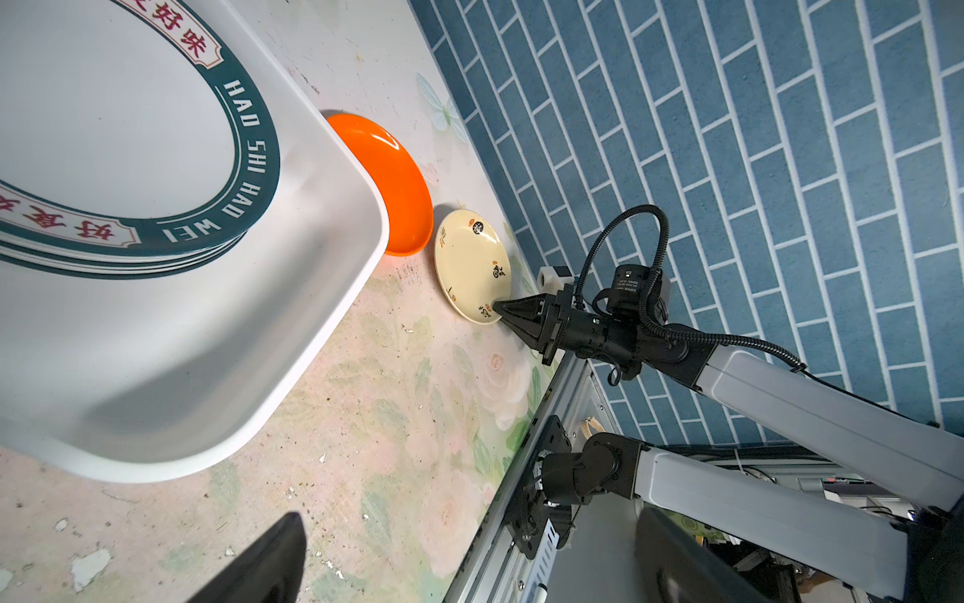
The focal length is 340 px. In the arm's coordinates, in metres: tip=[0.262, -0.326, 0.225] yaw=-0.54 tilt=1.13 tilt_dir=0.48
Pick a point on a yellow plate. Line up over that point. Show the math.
Yellow plate: at (470, 261)
Spot straight below the gripper: (224, 506)
Error right in the image ≈ 0.230 m
Error up in the image ≈ 0.287 m
Image right, in the arm's axes = (cos(yaw), sin(yaw)) = (cos(-0.54), sin(-0.54)) = (0.858, -0.514)
Image up, in the arm's axes = (-sin(yaw), cos(yaw)) = (0.514, 0.858)
Move = error right * image right + error up * image up = 0.230 * (0.858, -0.514) + 0.287 * (0.514, 0.858) = (0.345, 0.128) m
New position = tip + move = (0.262, -0.326) + (0.345, 0.128) = (0.607, -0.198) m
Distance to move = sqrt(0.345^2 + 0.128^2) = 0.368 m
Lined up to begin with (within 0.02 m)? 0.368 >= 0.02, so no
